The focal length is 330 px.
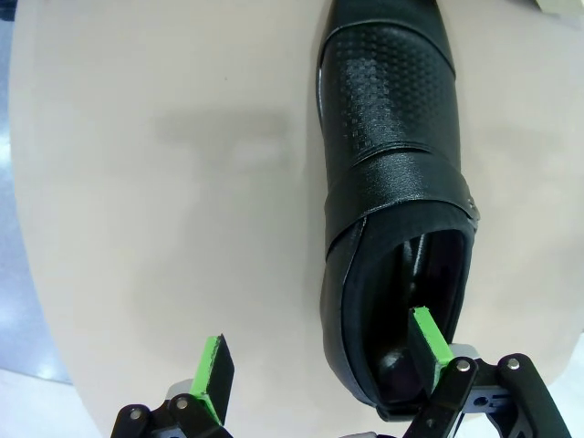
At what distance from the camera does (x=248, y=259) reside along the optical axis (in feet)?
0.734

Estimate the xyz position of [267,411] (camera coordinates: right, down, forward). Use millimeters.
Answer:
(-24, 173, 273)

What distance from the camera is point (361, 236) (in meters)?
0.132

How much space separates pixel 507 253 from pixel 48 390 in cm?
215.7

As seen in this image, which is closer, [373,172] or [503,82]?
[373,172]

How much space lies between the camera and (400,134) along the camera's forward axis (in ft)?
0.435

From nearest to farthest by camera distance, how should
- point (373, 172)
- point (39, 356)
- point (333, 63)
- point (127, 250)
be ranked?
1. point (373, 172)
2. point (333, 63)
3. point (127, 250)
4. point (39, 356)

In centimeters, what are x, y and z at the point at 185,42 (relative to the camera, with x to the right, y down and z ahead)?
(-6.7, -11.3, 17.6)

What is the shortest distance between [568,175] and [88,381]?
496 mm

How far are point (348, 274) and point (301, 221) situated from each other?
3.36 inches

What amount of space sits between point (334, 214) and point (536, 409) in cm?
11.4

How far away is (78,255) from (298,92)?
0.633 ft

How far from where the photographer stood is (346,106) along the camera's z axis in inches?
5.75

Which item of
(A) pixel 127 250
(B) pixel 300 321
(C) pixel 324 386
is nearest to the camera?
(A) pixel 127 250

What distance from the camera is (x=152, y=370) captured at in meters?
0.245

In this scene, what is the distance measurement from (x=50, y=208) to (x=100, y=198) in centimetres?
4.6

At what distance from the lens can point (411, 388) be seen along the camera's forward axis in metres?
0.155

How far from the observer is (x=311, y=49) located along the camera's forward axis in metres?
0.187

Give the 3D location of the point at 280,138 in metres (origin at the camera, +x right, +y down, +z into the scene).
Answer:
(-0.008, -0.054, 0.202)

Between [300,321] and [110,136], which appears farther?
[300,321]

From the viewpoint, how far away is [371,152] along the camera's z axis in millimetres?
134

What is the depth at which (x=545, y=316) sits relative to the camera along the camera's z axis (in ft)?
0.940

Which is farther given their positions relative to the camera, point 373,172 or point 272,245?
point 272,245
